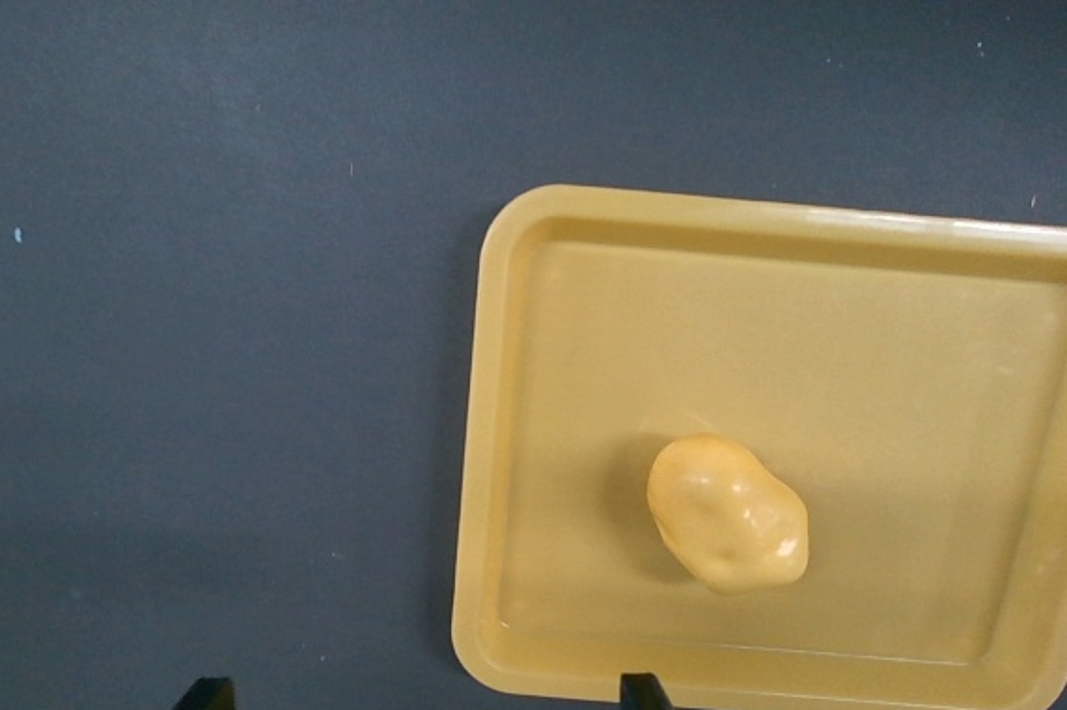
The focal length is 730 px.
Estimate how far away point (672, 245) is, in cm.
35.8
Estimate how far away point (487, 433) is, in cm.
36.0
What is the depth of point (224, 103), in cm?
35.4
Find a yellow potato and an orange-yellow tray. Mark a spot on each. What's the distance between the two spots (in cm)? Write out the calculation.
Yellow potato: at (734, 522), depth ~ 33.9 cm
Orange-yellow tray: at (883, 353), depth ~ 37.2 cm
Gap across the image ~ 12.3 cm
Depth gap = 37.2 - 33.9 = 3.3 cm
Straight-line distance = sqrt(gap across the image**2 + depth gap**2) = sqrt(12.3**2 + 3.3**2) = 12.7 cm
